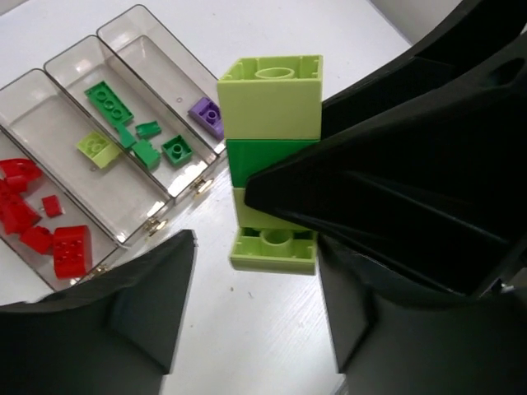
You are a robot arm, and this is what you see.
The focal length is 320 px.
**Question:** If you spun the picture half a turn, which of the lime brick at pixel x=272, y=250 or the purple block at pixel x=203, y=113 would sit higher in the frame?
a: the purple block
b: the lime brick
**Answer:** b

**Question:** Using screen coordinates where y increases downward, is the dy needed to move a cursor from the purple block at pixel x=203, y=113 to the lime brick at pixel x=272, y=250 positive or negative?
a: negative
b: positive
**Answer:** b

